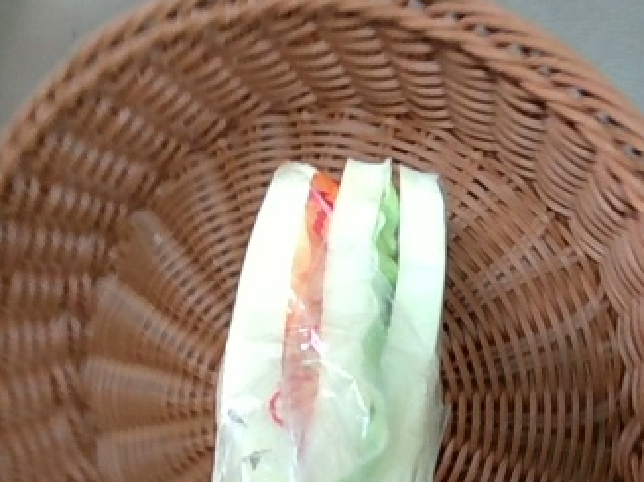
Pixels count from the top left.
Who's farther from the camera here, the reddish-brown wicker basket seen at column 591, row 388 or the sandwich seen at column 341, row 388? The reddish-brown wicker basket.
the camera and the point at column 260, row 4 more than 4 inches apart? Yes.
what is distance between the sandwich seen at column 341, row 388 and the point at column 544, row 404 4.8 inches.
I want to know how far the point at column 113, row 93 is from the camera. 11.1 inches.
